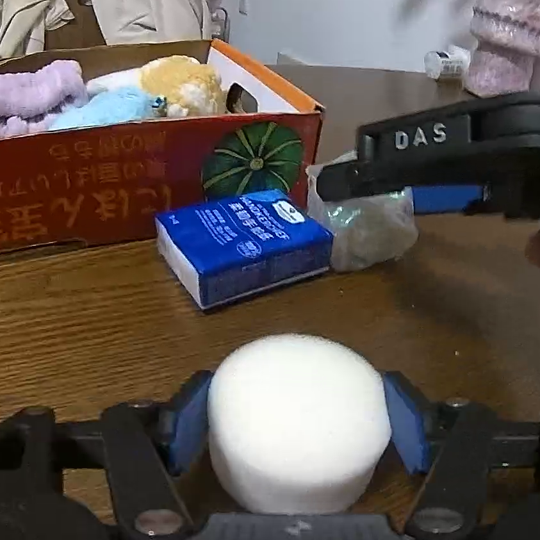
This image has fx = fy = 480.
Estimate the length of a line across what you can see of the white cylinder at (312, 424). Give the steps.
Physical size ≈ 4.9 cm
Edges: (209, 424), (389, 424)
Size in pixels = 389 − 209 = 180 px
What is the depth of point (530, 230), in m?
0.329
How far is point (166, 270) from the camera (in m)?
0.235
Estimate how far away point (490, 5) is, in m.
0.596
